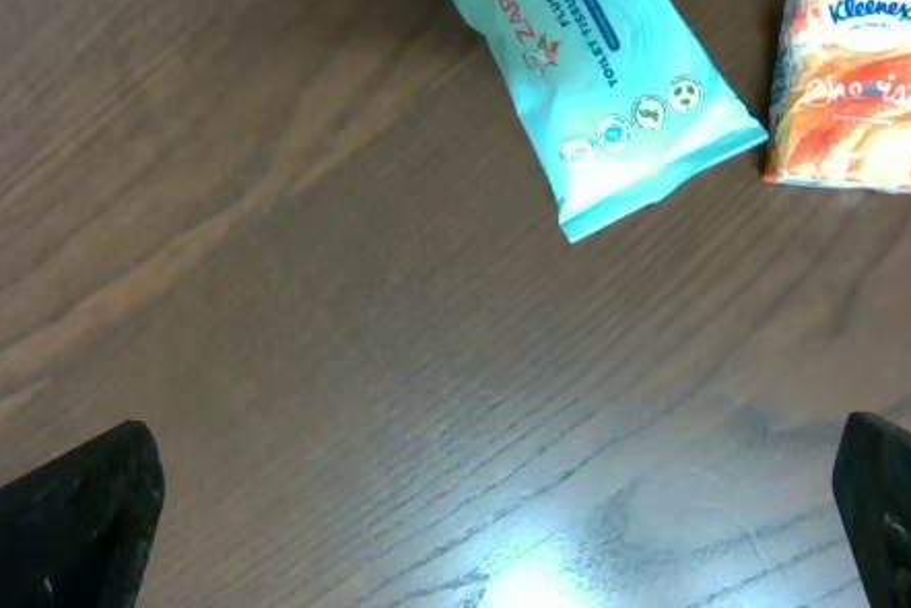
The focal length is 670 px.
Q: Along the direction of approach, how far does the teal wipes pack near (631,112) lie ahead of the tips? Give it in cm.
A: 17.6 cm.
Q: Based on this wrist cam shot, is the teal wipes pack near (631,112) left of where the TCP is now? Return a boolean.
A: False
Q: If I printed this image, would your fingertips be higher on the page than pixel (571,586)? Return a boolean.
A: True.
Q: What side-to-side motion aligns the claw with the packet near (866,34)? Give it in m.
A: That's 0.136 m to the right.
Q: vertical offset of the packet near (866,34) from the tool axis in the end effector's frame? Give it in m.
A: You'd move 0.037 m up.
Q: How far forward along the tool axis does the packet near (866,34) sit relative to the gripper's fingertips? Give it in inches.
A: I'd say 6.9 in.
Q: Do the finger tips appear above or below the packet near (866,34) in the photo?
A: In the photo, the finger tips are below the packet near (866,34).
